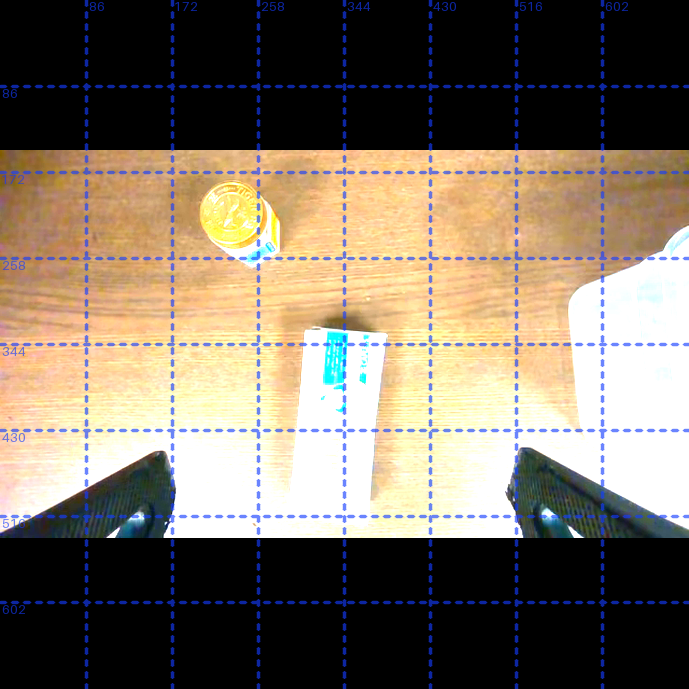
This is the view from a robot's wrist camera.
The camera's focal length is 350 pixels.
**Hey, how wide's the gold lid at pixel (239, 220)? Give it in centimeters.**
roughly 3.9 cm

